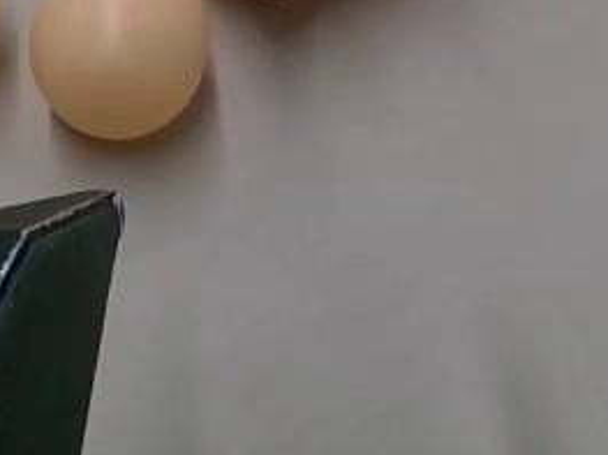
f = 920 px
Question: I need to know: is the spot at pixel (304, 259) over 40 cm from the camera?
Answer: Nope

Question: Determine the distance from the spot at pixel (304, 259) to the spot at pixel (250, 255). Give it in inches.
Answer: Approximately 0.5 in

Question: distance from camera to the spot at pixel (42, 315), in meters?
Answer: Approximately 0.077 m

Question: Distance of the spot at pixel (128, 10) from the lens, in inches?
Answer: Approximately 7.8 in

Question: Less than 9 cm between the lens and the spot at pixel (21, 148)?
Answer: Nope

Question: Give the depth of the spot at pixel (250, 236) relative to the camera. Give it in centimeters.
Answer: Approximately 21.1 cm

